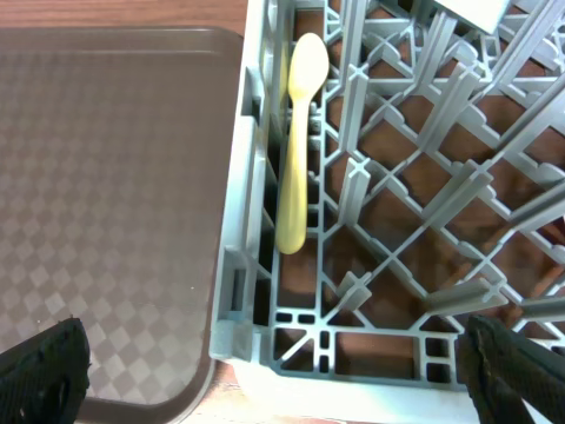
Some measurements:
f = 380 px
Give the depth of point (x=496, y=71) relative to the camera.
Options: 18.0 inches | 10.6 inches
10.6 inches
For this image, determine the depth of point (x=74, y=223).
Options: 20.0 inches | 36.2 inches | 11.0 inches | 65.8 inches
11.0 inches
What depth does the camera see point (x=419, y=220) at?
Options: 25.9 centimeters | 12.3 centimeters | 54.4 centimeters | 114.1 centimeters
25.9 centimeters
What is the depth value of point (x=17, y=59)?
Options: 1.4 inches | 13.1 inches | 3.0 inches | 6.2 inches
13.1 inches
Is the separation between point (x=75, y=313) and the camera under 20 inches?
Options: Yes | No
Yes
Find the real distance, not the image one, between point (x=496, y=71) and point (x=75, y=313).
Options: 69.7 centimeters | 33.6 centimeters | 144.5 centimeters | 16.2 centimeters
33.6 centimeters
